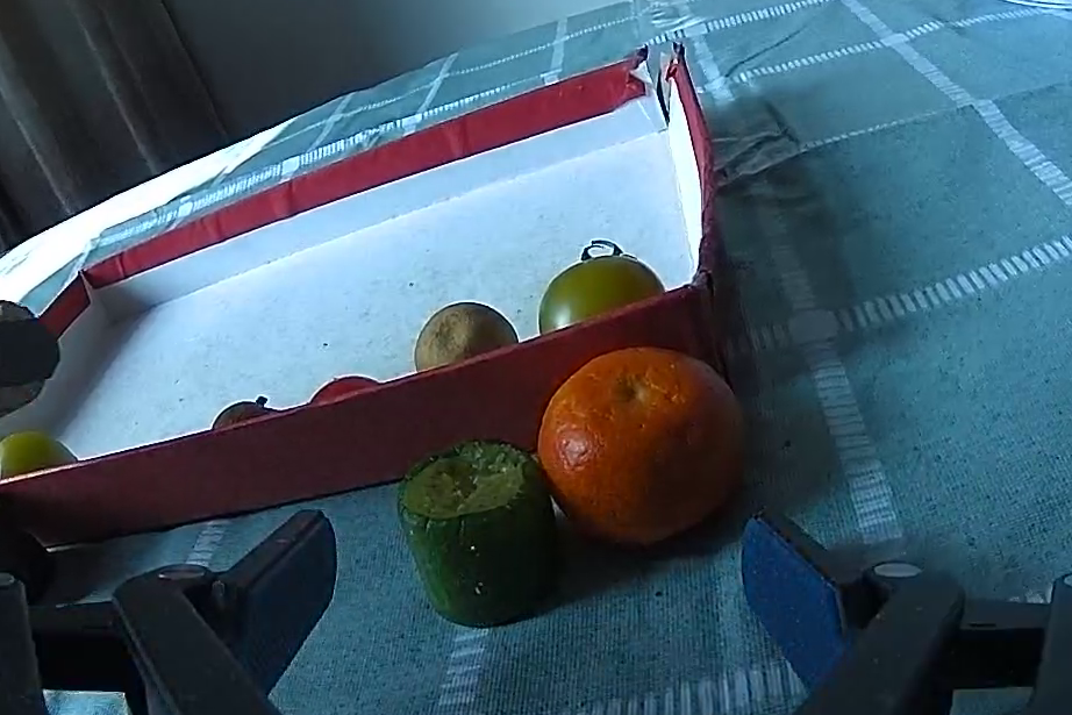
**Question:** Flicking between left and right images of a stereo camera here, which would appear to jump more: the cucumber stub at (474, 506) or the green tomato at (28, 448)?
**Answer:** The cucumber stub

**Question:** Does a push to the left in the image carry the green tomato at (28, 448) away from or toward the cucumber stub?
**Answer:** Away from

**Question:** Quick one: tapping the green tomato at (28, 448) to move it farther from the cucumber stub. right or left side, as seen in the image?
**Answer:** Right

